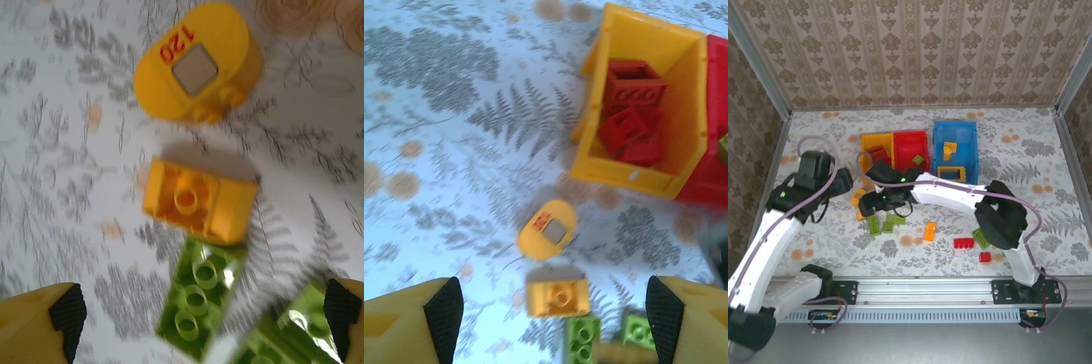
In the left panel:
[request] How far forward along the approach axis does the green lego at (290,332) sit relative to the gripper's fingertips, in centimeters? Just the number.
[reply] 3.2
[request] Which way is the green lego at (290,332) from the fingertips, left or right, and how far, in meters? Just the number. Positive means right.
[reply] 0.044
